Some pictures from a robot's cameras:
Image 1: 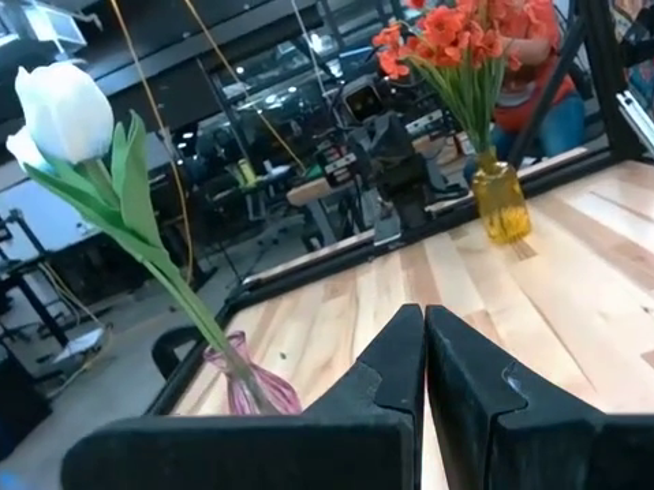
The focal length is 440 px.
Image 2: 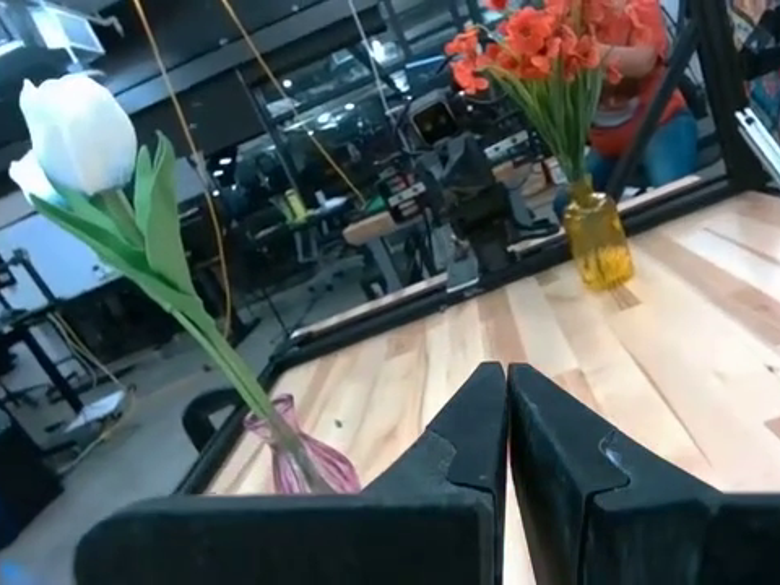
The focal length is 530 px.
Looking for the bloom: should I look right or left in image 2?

left

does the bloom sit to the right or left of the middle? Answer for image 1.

left

